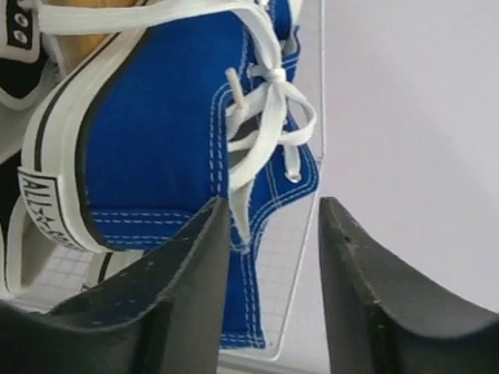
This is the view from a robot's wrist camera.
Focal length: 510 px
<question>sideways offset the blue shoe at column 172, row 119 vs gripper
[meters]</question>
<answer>Left by 0.034 m</answer>
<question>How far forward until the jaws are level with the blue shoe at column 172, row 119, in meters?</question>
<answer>Approximately 0.035 m</answer>
